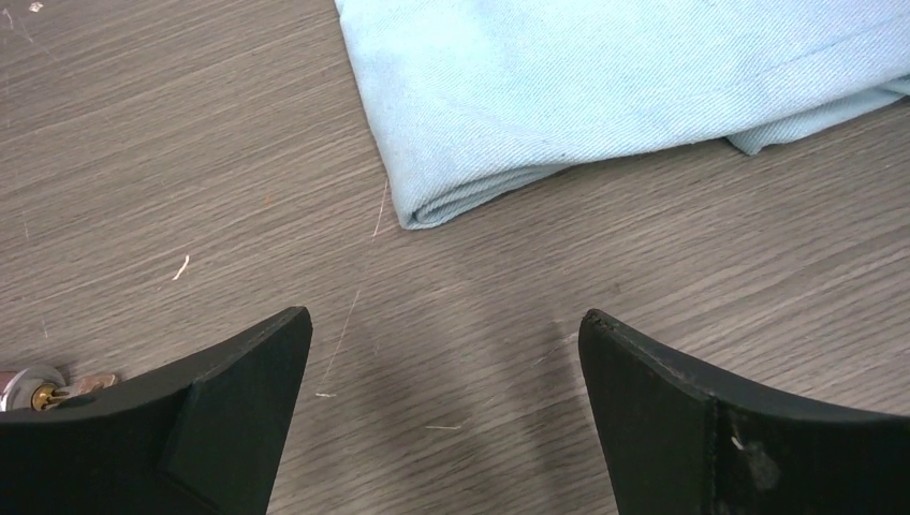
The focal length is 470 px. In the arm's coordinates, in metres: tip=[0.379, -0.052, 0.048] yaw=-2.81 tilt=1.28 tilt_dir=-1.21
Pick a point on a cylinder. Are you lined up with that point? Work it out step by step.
Cylinder: pixel (20, 381)
Where the gripper would land if lowered straight down: (451, 344)
Offset right in the picture ≈ -0.160 m
Offset up in the picture ≈ -0.015 m
Picture right, in the arm's axes = (cos(yaw), sin(yaw)) = (cos(-2.81), sin(-2.81)) = (-0.946, -0.326)
Picture up, in the arm's axes = (-sin(yaw), cos(yaw)) = (0.326, -0.946)
Move = offset right × picture right + offset up × picture up = -0.160 × (-0.946, -0.326) + (-0.015) × (0.326, -0.946) = (0.146, 0.066) m
Target = tip + move = (0.379, -0.052) + (0.146, 0.066) = (0.525, 0.014) m
Distance to move = √(0.146² + 0.066²) = 0.160 m
Lined up (within 0.02 m)? 0.160 ≥ 0.02, so no
